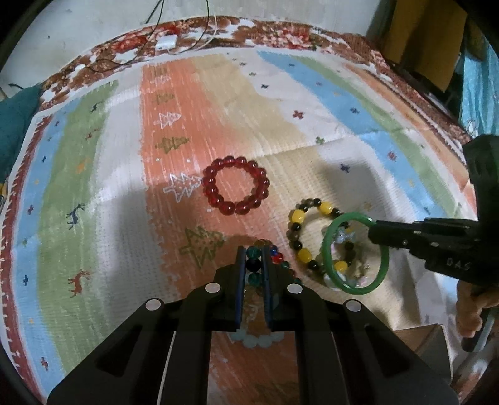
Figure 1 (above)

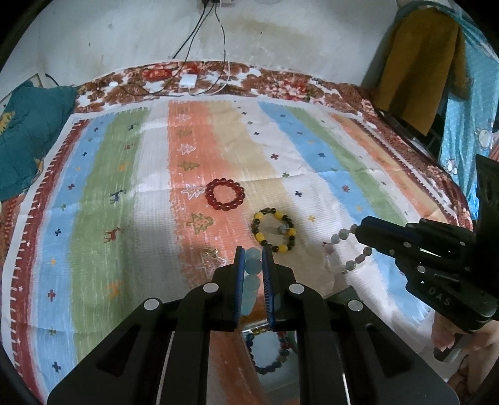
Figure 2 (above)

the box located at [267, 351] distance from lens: 7.1 inches
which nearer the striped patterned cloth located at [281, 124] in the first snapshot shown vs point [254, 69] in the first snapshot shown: The striped patterned cloth located at [281, 124] in the first snapshot shown
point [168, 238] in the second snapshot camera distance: 10.1 inches
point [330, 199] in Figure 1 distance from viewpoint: 8.0 inches
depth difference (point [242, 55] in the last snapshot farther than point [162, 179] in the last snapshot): 17.2 inches
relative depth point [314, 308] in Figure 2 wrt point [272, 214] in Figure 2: -10.3 inches
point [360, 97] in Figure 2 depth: 36.5 inches
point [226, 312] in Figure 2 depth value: 2.7 inches
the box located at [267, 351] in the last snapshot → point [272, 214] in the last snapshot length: 8.6 inches
